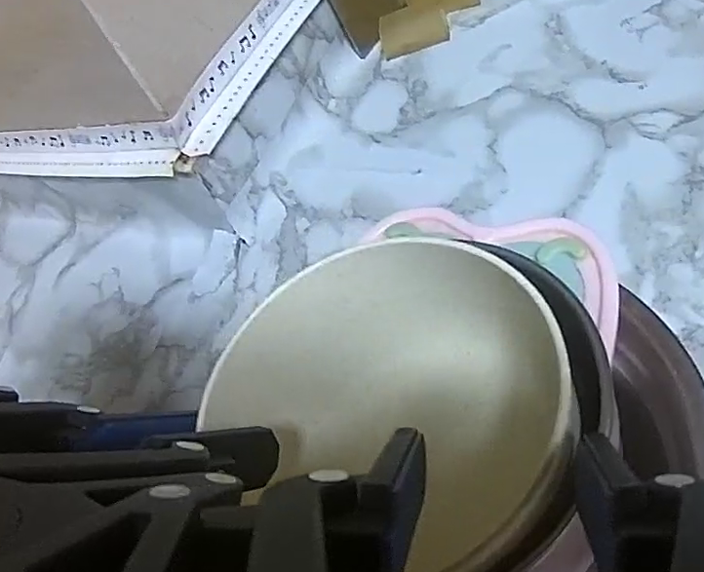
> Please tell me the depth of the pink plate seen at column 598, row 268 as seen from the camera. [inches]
Estimated at 7.7 in.
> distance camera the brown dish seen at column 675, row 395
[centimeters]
Depth: 18.6 cm.
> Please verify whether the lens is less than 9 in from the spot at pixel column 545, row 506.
Yep
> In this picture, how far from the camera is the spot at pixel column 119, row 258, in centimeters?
Looks like 43.8 cm.
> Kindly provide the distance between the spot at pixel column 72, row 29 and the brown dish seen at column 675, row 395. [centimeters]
About 31.1 cm apart.
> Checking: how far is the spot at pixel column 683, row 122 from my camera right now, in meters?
Somewhere near 0.325 m.
